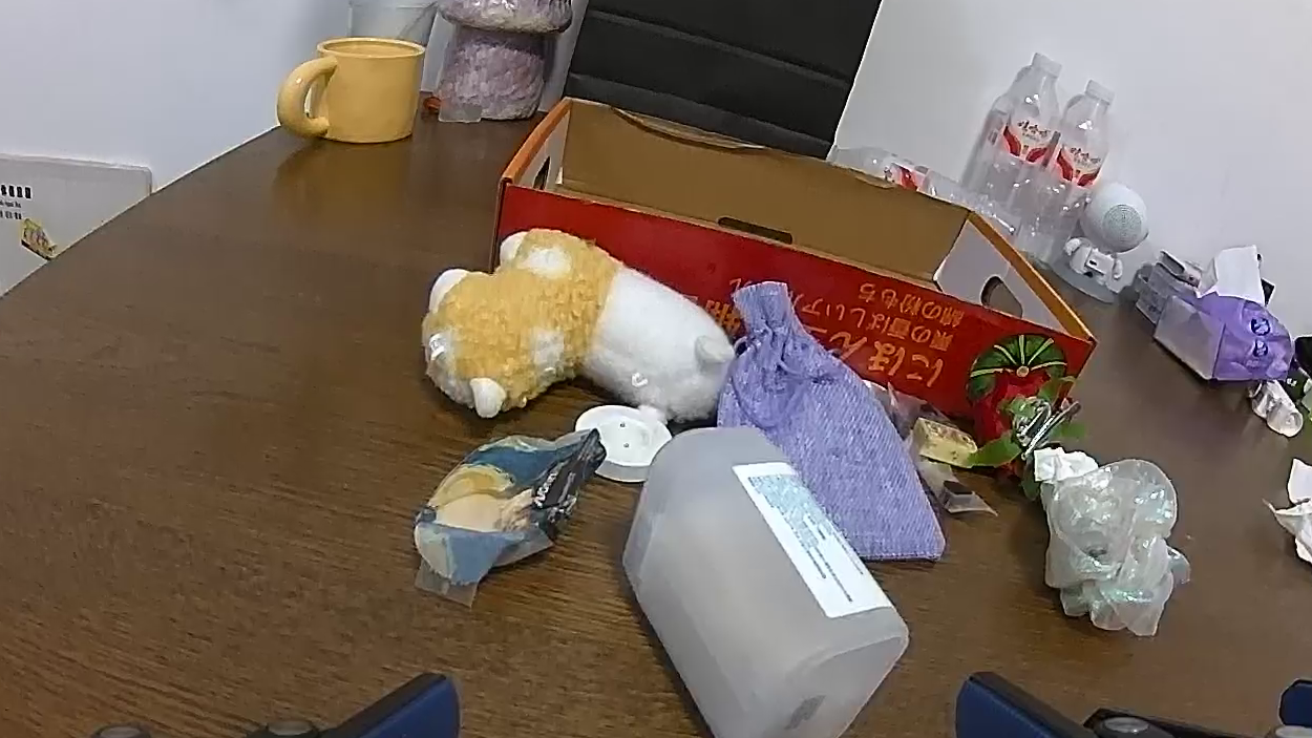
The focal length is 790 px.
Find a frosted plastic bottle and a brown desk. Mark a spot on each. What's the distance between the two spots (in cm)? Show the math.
Frosted plastic bottle: pixel (763, 597), depth ~ 19.3 cm
Brown desk: pixel (189, 436), depth ~ 25.7 cm
Gap across the image ~ 22.1 cm
Depth gap = 25.7 - 19.3 = 6.4 cm
Distance = sqrt(gap across the image**2 + depth gap**2) = sqrt(22.1**2 + 6.4**2) = 23.0 cm
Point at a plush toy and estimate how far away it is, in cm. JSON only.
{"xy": [569, 335], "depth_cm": 31.3}
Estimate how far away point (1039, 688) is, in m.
0.277
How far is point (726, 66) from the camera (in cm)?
64.0
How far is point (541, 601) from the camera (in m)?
0.248
